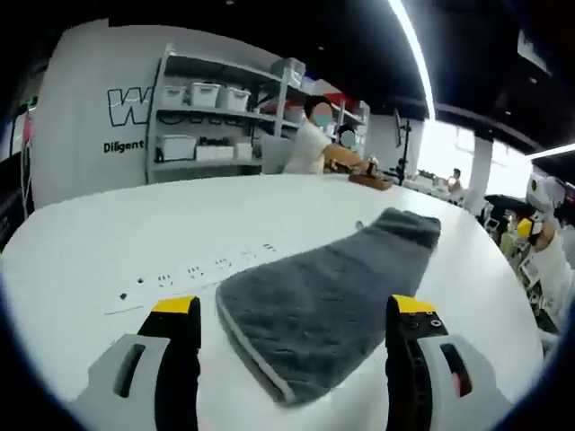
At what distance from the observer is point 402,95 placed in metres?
3.454

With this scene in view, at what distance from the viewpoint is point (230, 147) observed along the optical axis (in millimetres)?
2159

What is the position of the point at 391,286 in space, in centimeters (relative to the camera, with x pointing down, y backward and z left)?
(9.8, -22.3, -13.7)

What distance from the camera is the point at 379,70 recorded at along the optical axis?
2.619 meters

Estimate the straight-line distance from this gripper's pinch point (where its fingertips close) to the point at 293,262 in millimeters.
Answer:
134

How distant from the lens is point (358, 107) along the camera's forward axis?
4.120m

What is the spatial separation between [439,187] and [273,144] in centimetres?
301.6

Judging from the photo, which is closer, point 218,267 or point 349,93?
point 218,267

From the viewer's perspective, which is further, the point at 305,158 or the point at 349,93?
the point at 349,93

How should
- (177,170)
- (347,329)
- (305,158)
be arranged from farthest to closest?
(177,170)
(305,158)
(347,329)

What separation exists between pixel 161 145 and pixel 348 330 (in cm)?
214.2

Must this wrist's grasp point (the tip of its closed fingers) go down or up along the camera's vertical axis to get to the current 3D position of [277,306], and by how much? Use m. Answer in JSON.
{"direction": "down", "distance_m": 0.041}

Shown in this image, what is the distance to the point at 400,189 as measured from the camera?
127.5 centimetres

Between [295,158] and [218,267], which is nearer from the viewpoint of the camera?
[218,267]

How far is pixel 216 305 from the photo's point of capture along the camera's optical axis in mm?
175

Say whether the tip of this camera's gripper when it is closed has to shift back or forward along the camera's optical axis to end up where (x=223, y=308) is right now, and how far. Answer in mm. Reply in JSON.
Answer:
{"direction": "forward", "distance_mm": 39}

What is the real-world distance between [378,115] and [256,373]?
21.983 feet

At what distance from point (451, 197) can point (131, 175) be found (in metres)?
4.511

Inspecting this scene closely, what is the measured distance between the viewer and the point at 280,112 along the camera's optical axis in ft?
6.925

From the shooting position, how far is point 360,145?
4191 mm

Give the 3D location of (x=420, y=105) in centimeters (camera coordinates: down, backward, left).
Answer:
(-291.0, -354.1, -339.8)

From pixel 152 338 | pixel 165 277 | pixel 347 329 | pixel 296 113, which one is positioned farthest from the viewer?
pixel 296 113

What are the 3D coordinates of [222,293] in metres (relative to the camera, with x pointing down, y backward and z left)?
(0.083, -0.183, 0.074)

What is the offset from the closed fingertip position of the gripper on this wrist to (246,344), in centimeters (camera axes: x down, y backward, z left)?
(5.7, -0.5, 3.5)

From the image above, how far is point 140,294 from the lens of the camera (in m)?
0.155

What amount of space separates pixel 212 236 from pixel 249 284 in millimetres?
151

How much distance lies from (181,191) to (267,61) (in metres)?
3.015
